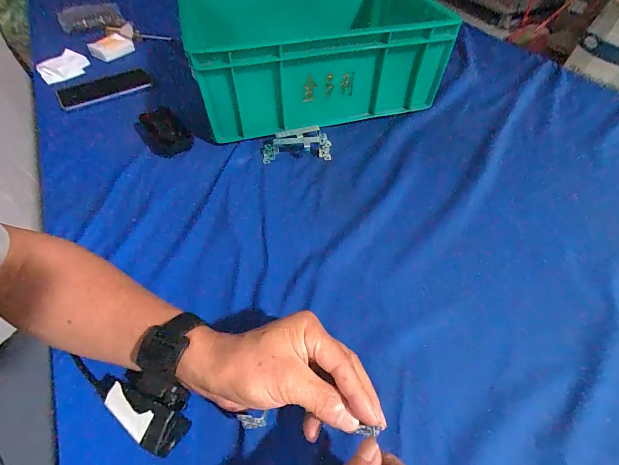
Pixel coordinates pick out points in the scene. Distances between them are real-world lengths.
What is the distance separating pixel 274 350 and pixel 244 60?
1.198 feet

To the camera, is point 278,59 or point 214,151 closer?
point 278,59

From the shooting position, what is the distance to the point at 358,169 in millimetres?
493

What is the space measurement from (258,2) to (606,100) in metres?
0.73

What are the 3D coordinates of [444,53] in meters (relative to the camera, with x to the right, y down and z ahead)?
(0.214, -0.283, 0.497)

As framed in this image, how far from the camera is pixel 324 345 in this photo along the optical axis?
0.24m

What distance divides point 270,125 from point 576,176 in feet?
1.62

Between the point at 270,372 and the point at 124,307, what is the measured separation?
14.7cm

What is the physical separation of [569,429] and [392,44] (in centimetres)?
49.7

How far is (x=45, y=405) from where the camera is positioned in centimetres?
37.3

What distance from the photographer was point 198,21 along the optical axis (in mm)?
764

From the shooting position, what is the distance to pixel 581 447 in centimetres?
26.7

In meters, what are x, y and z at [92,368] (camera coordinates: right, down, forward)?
(-0.203, 0.127, 0.297)

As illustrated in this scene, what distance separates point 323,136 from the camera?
523 millimetres

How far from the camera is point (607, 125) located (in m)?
0.56

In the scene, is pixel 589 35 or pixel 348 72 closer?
pixel 348 72

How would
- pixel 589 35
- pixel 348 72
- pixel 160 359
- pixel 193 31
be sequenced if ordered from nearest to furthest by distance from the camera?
1. pixel 160 359
2. pixel 348 72
3. pixel 193 31
4. pixel 589 35

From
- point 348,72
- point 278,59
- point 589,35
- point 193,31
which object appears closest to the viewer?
point 278,59

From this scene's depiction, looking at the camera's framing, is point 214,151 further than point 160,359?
Yes

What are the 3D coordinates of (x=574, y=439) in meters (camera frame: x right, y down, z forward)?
(0.226, 0.176, 0.270)

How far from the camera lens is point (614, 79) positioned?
1.67 meters

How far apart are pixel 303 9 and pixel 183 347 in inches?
30.86

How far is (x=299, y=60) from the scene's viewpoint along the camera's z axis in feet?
1.44
